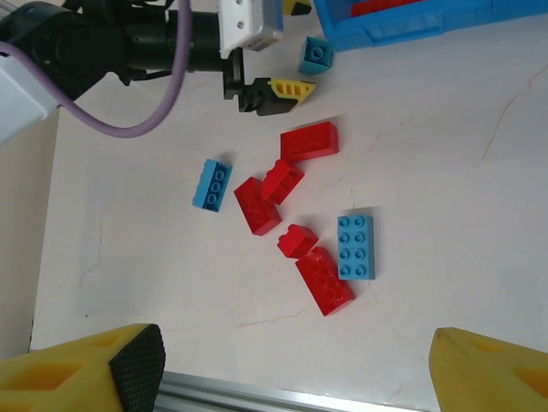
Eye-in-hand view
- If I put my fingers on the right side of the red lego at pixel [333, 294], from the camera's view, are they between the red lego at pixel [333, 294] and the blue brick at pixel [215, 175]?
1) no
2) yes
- 1)
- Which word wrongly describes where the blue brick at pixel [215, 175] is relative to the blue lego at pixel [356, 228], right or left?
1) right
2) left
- 1)
